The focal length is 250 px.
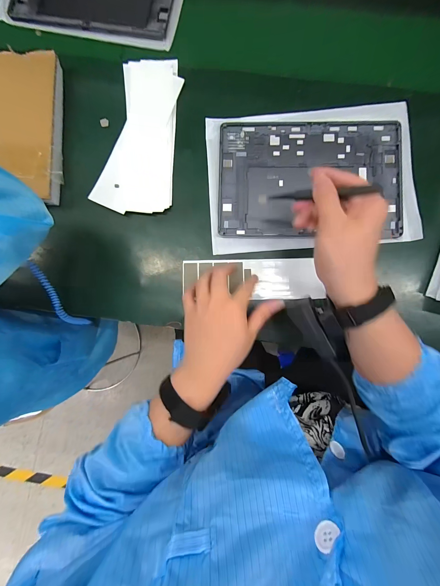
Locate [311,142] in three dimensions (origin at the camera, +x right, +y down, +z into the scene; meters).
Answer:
(0.133, -0.220, 0.362)

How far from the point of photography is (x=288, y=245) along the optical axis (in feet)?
1.144

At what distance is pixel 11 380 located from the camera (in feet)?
1.340

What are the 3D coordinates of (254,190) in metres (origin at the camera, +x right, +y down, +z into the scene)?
(0.050, -0.150, 0.362)

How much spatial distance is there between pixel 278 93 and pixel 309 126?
0.241 ft

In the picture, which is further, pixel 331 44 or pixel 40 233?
pixel 331 44

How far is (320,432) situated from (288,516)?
14.7 centimetres

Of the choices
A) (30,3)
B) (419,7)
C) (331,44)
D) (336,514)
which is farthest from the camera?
(419,7)

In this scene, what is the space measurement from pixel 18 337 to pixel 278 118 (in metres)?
0.512

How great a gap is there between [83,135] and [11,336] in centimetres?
31.9

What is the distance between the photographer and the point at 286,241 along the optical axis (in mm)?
350

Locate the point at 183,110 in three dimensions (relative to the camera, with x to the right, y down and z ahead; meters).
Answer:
(-0.054, -0.271, 0.370)

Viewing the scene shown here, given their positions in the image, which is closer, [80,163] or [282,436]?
[282,436]

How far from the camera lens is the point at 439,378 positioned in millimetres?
255

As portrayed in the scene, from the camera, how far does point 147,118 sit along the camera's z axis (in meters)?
0.369

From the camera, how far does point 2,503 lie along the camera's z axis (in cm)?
109.5

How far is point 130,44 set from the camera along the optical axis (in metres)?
0.378

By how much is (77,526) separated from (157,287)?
0.891ft

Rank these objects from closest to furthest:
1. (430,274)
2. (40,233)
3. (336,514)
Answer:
(336,514), (40,233), (430,274)

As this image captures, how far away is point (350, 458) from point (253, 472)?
0.485 feet

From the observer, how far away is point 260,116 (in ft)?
1.230

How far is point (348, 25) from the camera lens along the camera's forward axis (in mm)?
455
